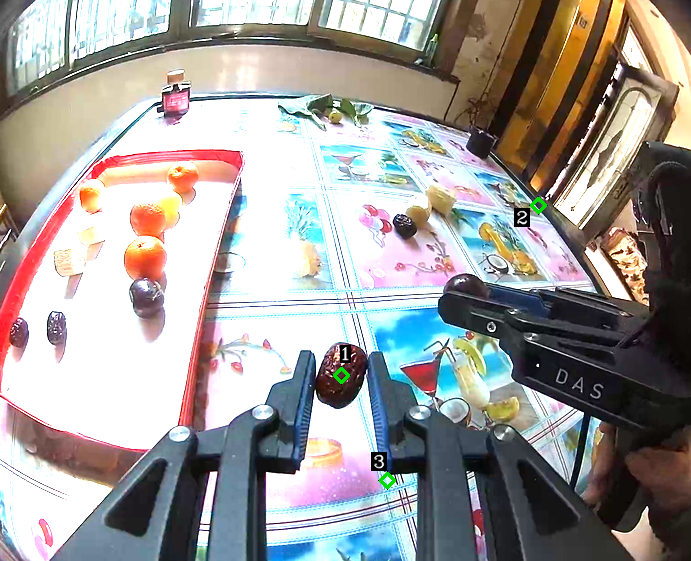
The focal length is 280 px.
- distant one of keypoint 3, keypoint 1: keypoint 3
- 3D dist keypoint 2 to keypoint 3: 0.571 meters
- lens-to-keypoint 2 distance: 0.466 meters
